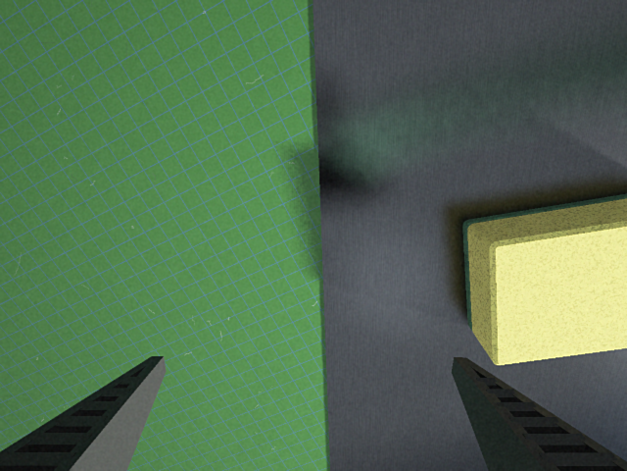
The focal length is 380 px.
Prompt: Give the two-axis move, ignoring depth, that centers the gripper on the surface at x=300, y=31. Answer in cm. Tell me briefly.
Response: 0 cm to the left and 10 cm up.

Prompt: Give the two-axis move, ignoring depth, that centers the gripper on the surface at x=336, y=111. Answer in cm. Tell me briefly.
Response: 1 cm to the right and 7 cm up.

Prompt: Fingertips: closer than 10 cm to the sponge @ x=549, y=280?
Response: No

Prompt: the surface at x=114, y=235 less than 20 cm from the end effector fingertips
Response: Yes

